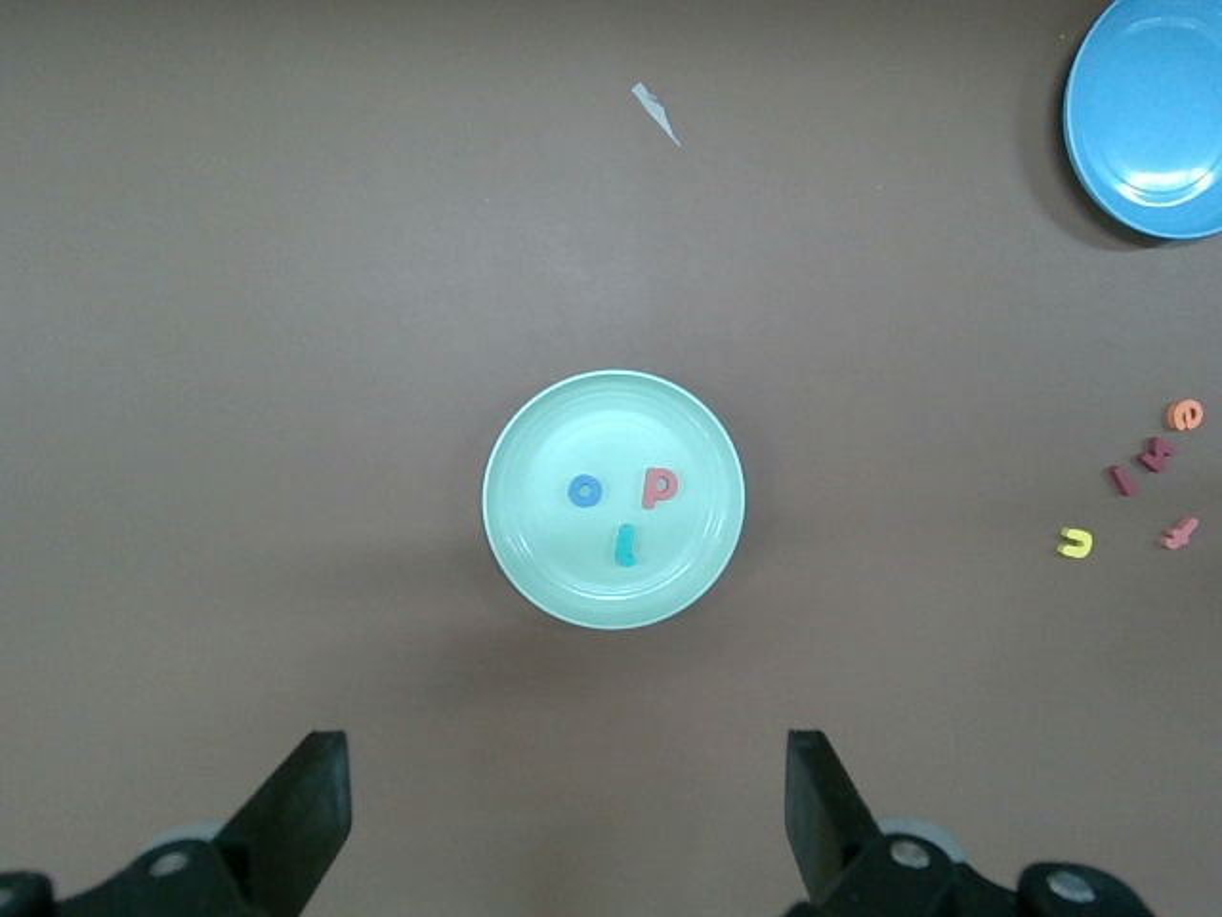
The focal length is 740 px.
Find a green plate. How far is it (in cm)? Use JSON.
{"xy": [613, 478], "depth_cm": 57.8}
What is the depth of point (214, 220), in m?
0.536
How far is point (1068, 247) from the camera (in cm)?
59.1
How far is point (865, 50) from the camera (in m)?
0.560
